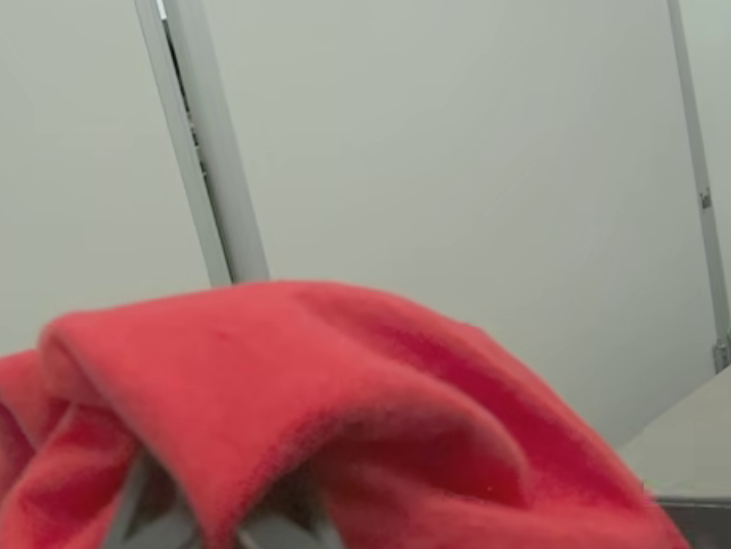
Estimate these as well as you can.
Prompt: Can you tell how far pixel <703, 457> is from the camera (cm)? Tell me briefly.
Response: Pixel <703, 457> has a depth from the camera of 73.4 centimeters.

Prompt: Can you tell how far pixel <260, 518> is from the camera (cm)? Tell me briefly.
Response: Pixel <260, 518> has a depth from the camera of 8.0 centimeters.

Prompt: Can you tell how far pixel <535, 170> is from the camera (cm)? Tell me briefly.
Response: Pixel <535, 170> has a depth from the camera of 118.2 centimeters.

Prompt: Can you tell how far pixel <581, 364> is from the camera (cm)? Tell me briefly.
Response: Pixel <581, 364> has a depth from the camera of 125.2 centimeters.

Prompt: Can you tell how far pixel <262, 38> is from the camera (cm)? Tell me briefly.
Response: Pixel <262, 38> has a depth from the camera of 83.9 centimeters.

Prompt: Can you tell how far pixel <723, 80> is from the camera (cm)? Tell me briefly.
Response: Pixel <723, 80> has a depth from the camera of 136.5 centimeters.

